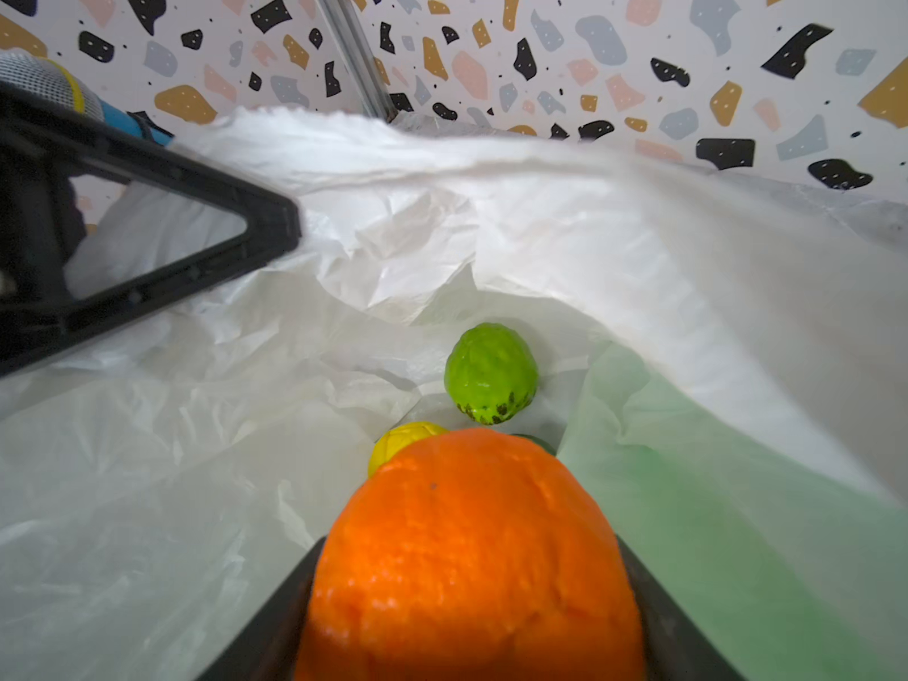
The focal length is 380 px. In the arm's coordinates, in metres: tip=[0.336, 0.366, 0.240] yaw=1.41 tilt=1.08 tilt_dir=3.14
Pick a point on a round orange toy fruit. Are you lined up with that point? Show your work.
Round orange toy fruit: at (475, 554)
Spot straight below the gripper: (464, 555)
Gap right in the picture ≈ 0.011 m
Gap up in the picture ≈ -0.002 m
Picture right, in the arm's axes = (cos(yaw), sin(yaw)) = (cos(1.41), sin(1.41)) = (0.160, 0.987)
Picture up, in the arm's axes = (-sin(yaw), cos(yaw)) = (-0.987, 0.160)
Move = gap right × picture right + gap up × picture up = 0.011 × (0.160, 0.987) + (-0.002) × (-0.987, 0.160) = (0.004, 0.011) m
Target = tip + move = (0.336, 0.366) + (0.004, 0.011) = (0.340, 0.377) m
Distance to move = √(0.004² + 0.011²) = 0.012 m
Lined up (within 0.02 m)? 0.012 < 0.02, so yes
